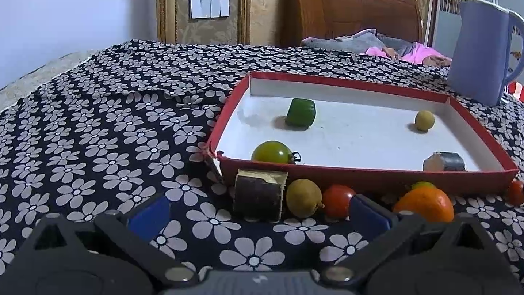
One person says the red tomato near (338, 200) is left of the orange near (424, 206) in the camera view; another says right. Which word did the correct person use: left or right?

Left

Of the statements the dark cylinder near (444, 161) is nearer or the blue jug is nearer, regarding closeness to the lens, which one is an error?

The blue jug is nearer

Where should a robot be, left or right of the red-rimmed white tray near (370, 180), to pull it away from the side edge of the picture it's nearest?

Left

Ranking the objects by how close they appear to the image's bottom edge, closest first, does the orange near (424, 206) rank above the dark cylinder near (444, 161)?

Yes

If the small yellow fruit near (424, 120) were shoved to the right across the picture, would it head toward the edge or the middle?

The edge

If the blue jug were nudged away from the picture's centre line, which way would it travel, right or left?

Right

